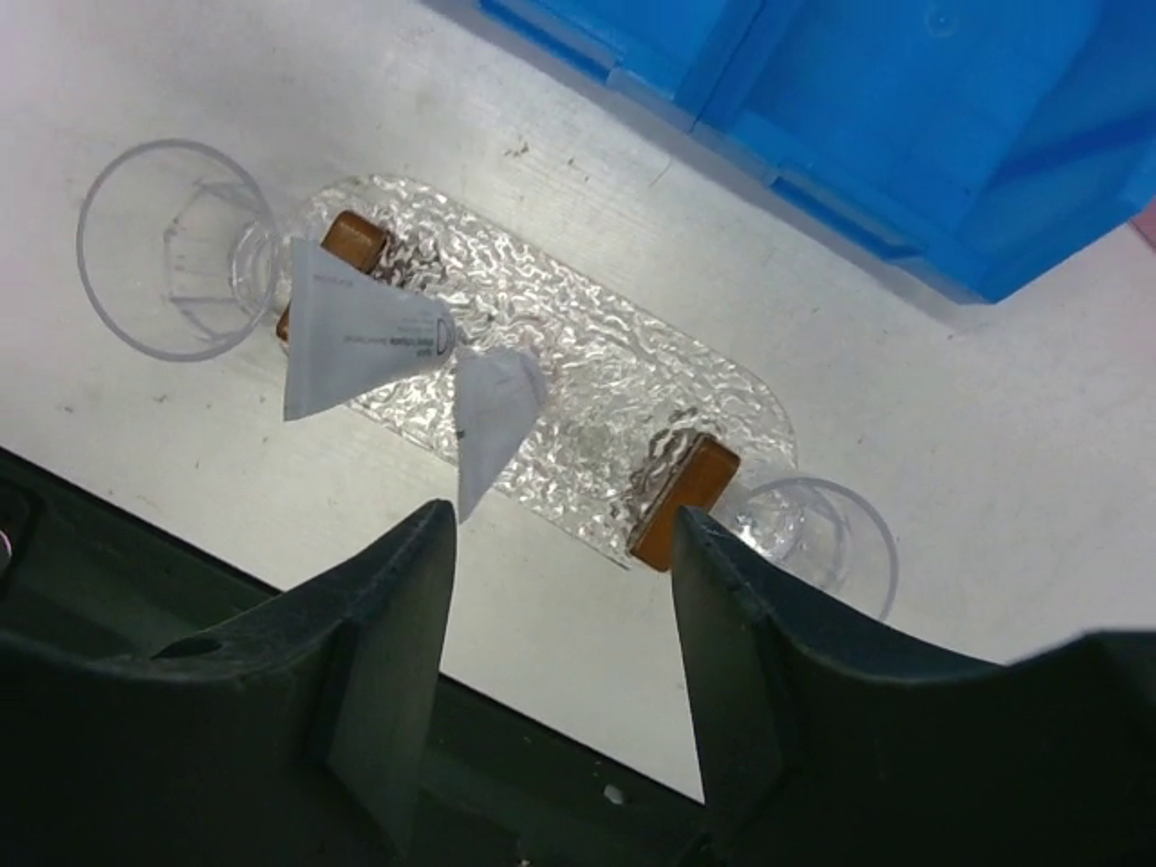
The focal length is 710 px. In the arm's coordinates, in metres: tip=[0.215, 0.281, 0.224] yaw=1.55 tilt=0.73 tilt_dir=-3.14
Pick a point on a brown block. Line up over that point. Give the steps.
Brown block: at (696, 483)
Spot straight below the gripper: (577, 409)
Gap right in the picture ≈ 0.049 m
Gap up in the picture ≈ -0.022 m
Picture right, in the arm's axes = (cos(yaw), sin(yaw)) = (cos(1.55), sin(1.55)) = (0.021, 1.000)
Picture up, in the arm's axes = (-sin(yaw), cos(yaw)) = (-1.000, 0.021)
Move = gap right · picture right + gap up · picture up = 0.049 · (0.021, 1.000) + (-0.022) · (-1.000, 0.021) = (0.023, 0.049) m
Goal = tip + move = (0.215, 0.281) + (0.023, 0.049) = (0.238, 0.330) m
Length of the move = √(0.023² + 0.049²) = 0.054 m
Lined up to begin with (within 0.02 m)? 0.054 ≥ 0.02, so no
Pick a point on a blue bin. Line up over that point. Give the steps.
Blue bin: at (972, 136)
Spot straight below the gripper: (577, 409)
Gap right in the picture ≈ 0.192 m
Gap up in the picture ≈ 0.135 m
Picture right, in the arm's axes = (cos(yaw), sin(yaw)) = (cos(1.55), sin(1.55)) = (0.021, 1.000)
Picture up, in the arm's axes = (-sin(yaw), cos(yaw)) = (-1.000, 0.021)
Move = gap right · picture right + gap up · picture up = 0.192 · (0.021, 1.000) + 0.135 · (-1.000, 0.021) = (-0.131, 0.195) m
Goal = tip + move = (0.215, 0.281) + (-0.131, 0.195) = (0.084, 0.476) m
Length of the move = √((-0.131)² + 0.195²) = 0.235 m
Lined up to begin with (within 0.02 m)? 0.235 ≥ 0.02, so no
